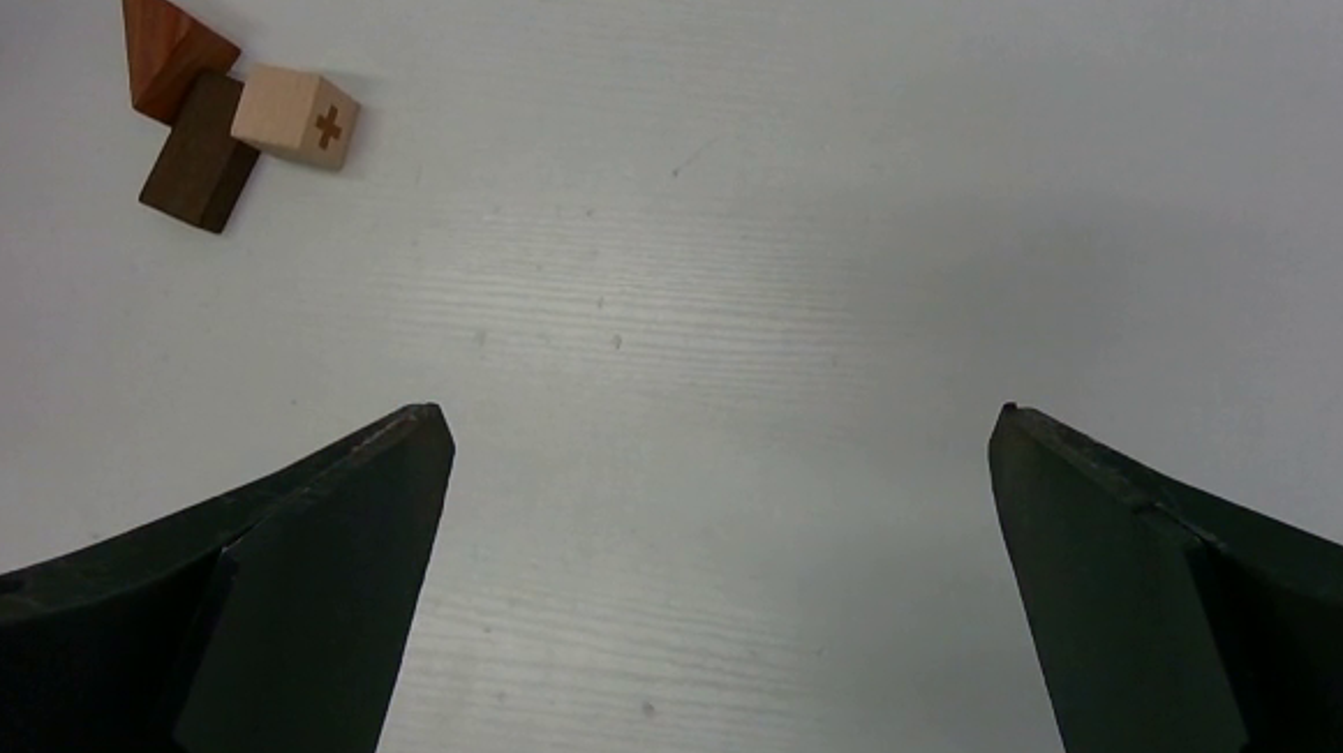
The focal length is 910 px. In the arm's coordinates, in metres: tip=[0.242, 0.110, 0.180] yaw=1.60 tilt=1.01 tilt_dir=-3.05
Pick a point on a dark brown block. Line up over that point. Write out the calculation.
Dark brown block: pixel (199, 174)
Going straight down, the gripper lands at: (769, 432)
Gap right in the picture ≈ -0.219 m
Gap up in the picture ≈ 0.098 m
Picture right, in the arm's axes = (cos(yaw), sin(yaw)) = (cos(1.60), sin(1.60)) = (-0.029, 1.000)
Picture up, in the arm's axes = (-sin(yaw), cos(yaw)) = (-1.000, -0.029)
Move = gap right × picture right + gap up × picture up = -0.219 × (-0.029, 1.000) + 0.098 × (-1.000, -0.029) = (-0.092, -0.222) m
Goal = tip + move = (0.242, 0.110) + (-0.092, -0.222) = (0.150, -0.112) m
Length of the move = √((-0.092)² + (-0.222)²) = 0.240 m
Lined up before the move (within 0.02 m)? 0.240 ≥ 0.02, so no
